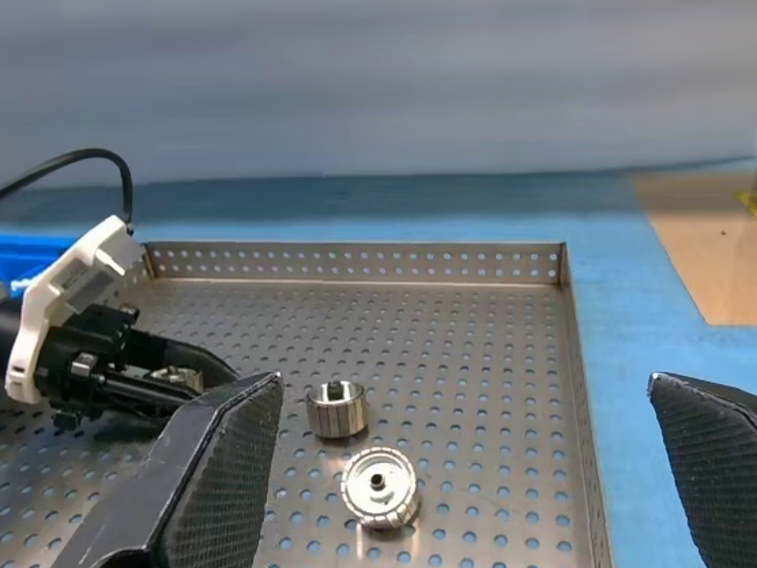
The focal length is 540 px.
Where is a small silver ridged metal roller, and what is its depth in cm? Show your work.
Position in the image: (335, 402)
Edge pixels: (307, 409), (366, 409)
Size in the image = 366 - 307 = 59 px
True size: about 3.4 cm
Depth = focal length * true size / size in the image = 540 * 3.4 / 59 = 31.1 cm
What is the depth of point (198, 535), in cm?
6.5
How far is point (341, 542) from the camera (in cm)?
25.5
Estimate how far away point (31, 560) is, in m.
0.261
